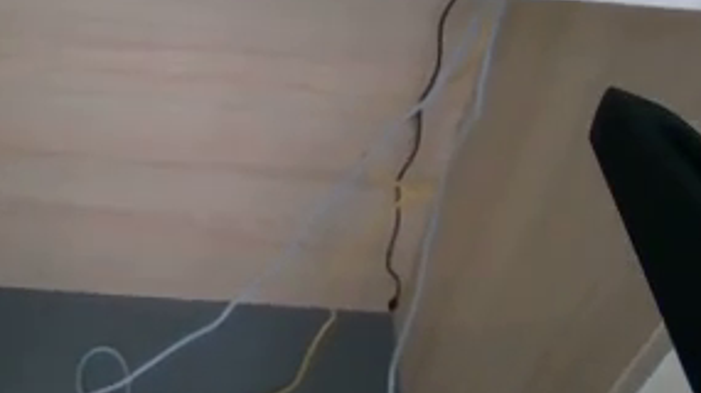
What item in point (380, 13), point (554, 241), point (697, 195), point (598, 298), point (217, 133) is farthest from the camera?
point (217, 133)

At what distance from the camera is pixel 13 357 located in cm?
122.0

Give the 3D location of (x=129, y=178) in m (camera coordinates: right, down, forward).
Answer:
(-0.310, -0.024, 1.111)

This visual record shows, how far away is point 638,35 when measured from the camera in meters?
0.656

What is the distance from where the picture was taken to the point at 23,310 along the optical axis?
1.266m

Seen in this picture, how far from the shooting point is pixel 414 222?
1178mm

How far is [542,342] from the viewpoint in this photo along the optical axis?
2.652ft

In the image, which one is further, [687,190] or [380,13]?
[380,13]

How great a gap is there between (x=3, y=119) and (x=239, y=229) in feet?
1.248

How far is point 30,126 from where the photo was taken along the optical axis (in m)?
1.022

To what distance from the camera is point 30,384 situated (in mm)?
1197

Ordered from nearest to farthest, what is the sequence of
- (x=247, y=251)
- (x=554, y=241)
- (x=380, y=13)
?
(x=554, y=241), (x=380, y=13), (x=247, y=251)

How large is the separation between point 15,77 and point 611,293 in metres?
0.714

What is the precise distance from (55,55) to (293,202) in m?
0.398

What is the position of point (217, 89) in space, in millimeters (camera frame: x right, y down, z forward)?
(-167, -133, 1007)

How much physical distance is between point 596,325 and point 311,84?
459mm

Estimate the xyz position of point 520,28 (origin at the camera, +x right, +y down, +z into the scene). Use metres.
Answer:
(0.174, -0.175, 0.871)

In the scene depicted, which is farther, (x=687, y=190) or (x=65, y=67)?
(x=65, y=67)

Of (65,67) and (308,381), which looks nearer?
(65,67)

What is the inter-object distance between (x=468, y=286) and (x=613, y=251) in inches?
13.06

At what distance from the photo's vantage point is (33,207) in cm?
113.7

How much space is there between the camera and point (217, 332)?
50.90 inches

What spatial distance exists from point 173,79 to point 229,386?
50.5 cm
